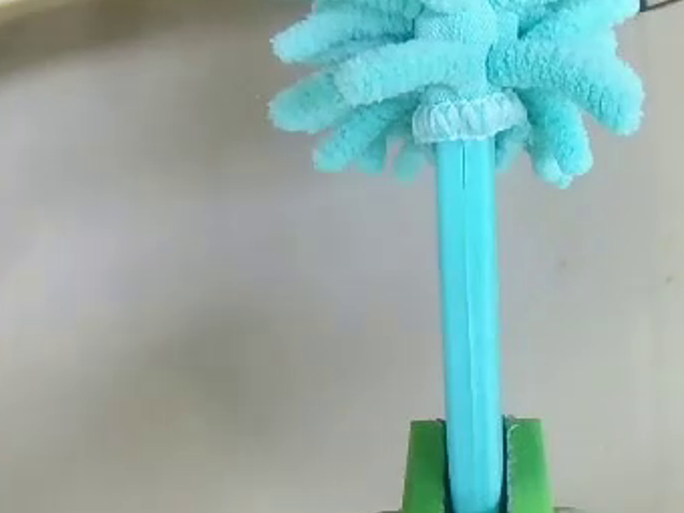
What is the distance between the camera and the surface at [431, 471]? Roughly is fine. The camera is 5in from the surface at [431, 471].
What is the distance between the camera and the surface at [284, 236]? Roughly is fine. The camera is 13in from the surface at [284, 236].
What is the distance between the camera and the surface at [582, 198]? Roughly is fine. The camera is 15in from the surface at [582, 198].
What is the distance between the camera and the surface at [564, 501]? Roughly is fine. The camera is 16in from the surface at [564, 501].
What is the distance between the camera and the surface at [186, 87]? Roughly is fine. The camera is 13in from the surface at [186, 87].
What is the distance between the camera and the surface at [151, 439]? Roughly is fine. The camera is 13in from the surface at [151, 439].
